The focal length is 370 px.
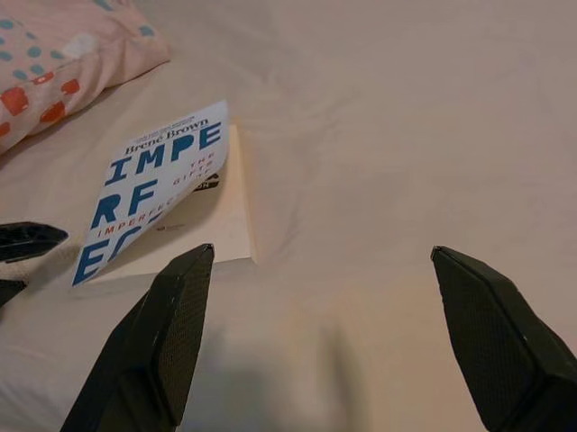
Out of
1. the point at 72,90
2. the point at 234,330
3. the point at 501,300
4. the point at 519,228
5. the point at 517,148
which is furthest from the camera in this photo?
the point at 72,90

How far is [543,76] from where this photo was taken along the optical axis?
419 millimetres

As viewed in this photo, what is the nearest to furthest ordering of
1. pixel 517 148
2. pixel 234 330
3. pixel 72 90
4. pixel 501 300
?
pixel 501 300 < pixel 234 330 < pixel 517 148 < pixel 72 90

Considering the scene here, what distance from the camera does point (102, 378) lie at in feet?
0.20

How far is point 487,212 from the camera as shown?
0.949 ft

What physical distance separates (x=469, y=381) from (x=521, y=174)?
0.29 meters

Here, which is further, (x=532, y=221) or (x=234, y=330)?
(x=532, y=221)

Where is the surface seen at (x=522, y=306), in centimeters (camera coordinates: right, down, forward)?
(4.9, 2.0, 7.7)

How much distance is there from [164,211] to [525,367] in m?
0.26

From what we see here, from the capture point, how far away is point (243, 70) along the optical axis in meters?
0.52

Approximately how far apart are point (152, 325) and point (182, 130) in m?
0.33

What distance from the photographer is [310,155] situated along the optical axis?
14.52 inches

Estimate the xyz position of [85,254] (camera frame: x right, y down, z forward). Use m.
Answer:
(-0.159, 0.033, 0.285)

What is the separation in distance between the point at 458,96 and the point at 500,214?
0.18 meters

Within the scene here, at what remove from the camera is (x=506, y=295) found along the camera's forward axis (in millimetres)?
79

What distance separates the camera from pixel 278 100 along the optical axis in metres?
0.45

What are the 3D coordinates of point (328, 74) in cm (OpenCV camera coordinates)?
(5.2, -18.0, 48.3)

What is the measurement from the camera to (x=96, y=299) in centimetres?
26.4

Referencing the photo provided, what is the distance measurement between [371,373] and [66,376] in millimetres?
189

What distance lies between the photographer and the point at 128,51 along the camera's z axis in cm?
51.6

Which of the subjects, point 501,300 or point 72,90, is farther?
point 72,90

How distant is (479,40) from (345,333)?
468 mm
